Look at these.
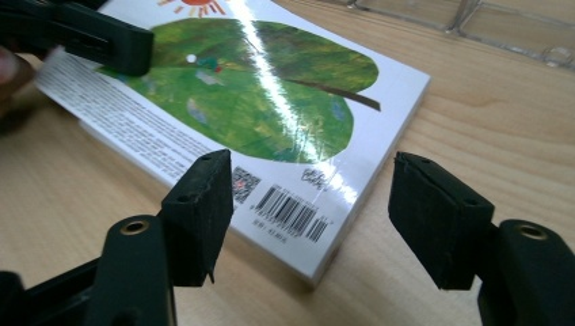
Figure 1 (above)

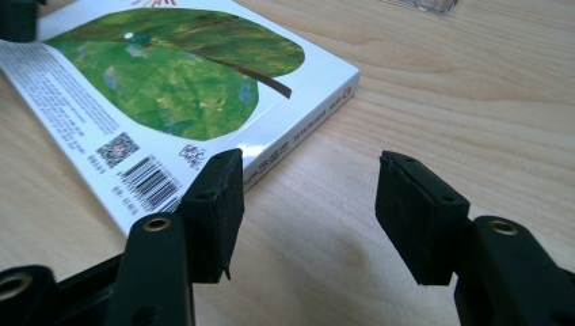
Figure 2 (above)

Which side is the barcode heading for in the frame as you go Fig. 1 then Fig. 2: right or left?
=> left
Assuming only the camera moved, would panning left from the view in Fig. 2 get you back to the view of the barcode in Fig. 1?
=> yes
